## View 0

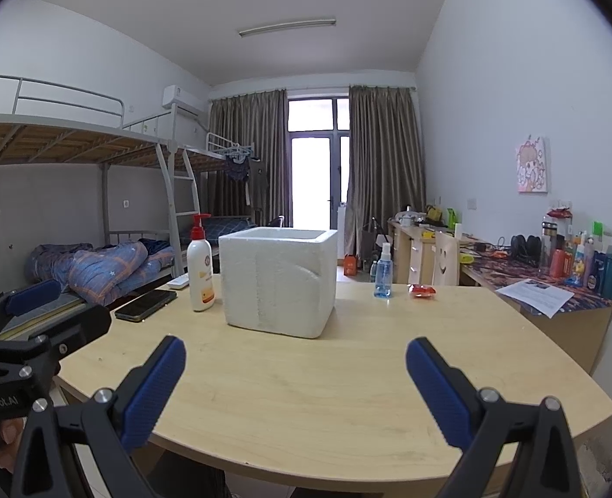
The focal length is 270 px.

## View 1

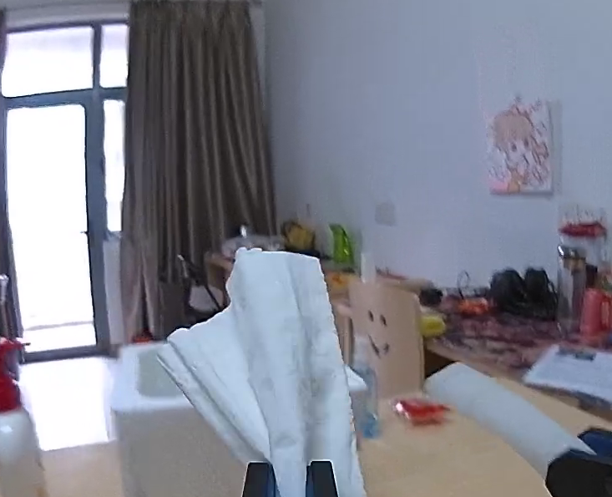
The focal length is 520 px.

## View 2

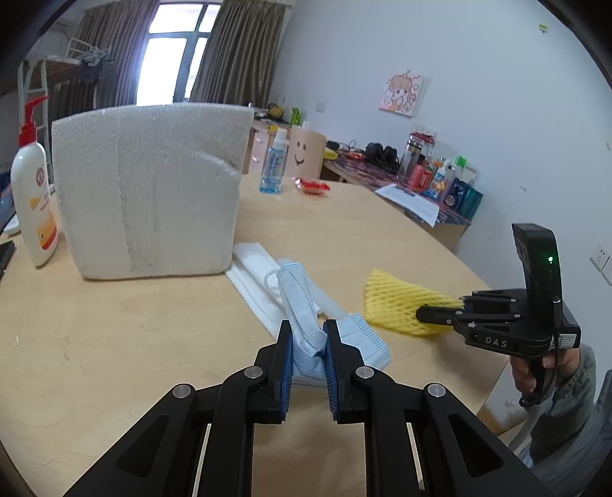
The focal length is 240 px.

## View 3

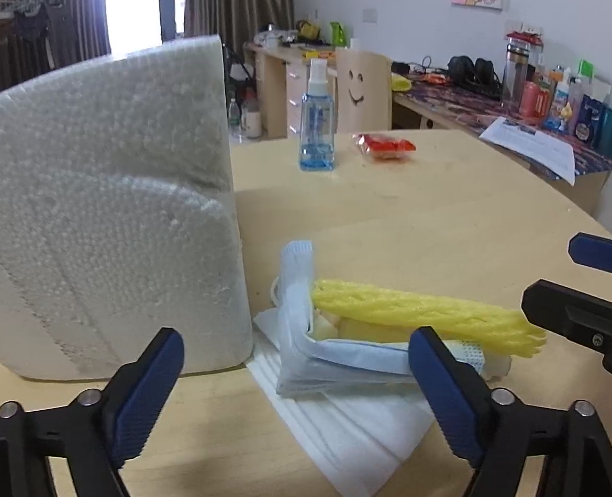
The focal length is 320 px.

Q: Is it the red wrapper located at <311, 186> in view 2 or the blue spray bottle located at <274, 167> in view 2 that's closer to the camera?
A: Looks like the blue spray bottle.
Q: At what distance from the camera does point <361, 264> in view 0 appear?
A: 358.6 cm or so.
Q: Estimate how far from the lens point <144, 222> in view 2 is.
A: I'd say 16.0 cm.
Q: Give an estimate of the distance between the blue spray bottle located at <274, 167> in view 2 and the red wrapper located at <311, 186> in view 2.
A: I'd say 9.7 cm.
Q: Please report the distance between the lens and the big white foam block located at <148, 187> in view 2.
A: Approximately 14.5 cm.
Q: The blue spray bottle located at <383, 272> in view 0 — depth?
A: It's about 60.4 cm away.
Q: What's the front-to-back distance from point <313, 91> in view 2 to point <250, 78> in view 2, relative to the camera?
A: Roughly 66.5 cm.
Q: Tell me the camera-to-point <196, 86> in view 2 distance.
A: Depth: 227.9 cm.
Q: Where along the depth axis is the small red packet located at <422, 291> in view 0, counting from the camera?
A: Close to 58.9 cm.
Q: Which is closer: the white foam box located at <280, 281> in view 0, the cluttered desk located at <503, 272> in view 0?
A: Looks like the white foam box.
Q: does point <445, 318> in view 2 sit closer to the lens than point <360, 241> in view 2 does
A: Yep
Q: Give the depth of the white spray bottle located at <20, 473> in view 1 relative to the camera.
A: The camera is 31.3 cm from the white spray bottle located at <20, 473> in view 1.
